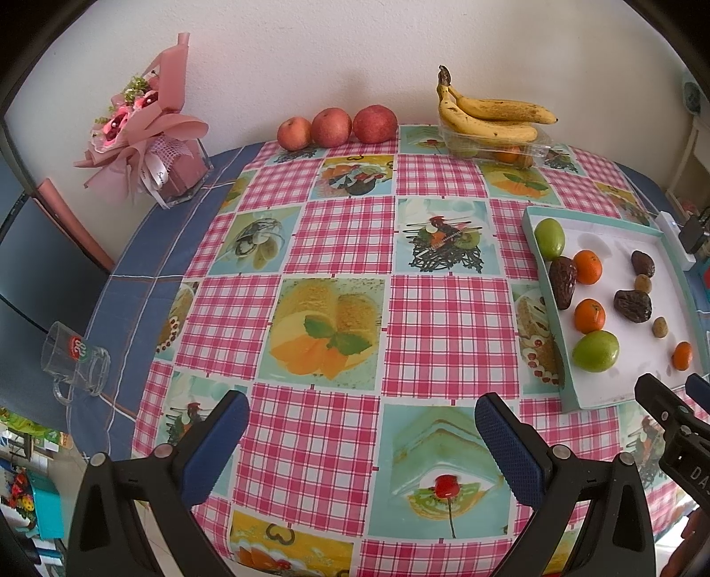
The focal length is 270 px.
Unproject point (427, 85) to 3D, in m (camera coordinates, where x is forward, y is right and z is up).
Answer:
(0.364, 0.127, 0.421)

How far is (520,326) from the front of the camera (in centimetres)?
22.8

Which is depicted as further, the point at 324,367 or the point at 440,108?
the point at 440,108

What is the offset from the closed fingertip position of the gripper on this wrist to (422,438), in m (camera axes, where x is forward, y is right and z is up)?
(0.068, 0.051, -0.067)

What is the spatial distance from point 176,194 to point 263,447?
1.690 feet

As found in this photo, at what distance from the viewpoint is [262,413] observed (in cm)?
22.7

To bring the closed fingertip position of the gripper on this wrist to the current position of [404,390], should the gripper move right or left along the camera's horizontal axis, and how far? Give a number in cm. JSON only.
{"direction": "right", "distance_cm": 3.8}

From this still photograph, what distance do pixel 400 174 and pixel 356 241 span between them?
5.40 inches

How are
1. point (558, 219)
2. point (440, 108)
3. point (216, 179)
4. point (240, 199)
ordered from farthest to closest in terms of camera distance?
point (216, 179), point (240, 199), point (440, 108), point (558, 219)

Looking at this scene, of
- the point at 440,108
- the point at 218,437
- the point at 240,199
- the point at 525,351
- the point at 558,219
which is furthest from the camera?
the point at 240,199

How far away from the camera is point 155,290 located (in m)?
0.337

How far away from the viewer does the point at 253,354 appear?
0.846ft

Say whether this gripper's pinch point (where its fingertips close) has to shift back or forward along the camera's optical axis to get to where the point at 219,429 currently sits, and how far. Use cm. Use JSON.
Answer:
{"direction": "back", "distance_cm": 5.3}

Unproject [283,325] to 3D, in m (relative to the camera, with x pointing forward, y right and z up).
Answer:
(0.269, -0.077, -0.014)

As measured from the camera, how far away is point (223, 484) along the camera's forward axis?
194mm

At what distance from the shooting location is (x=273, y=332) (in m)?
0.267

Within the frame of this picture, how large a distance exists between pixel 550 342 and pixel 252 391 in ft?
0.956

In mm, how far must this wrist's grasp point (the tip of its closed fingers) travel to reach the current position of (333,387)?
107

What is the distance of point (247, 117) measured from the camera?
45.5 centimetres

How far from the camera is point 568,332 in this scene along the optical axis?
21.1 cm

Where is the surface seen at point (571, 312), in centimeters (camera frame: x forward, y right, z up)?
(21.8, 21.8, 0.0)

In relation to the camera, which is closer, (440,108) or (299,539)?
(299,539)

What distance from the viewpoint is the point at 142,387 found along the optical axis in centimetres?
26.0

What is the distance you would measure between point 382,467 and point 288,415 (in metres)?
0.094

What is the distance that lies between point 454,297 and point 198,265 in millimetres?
338

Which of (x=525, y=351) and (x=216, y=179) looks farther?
(x=216, y=179)

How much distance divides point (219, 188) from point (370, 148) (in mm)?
294
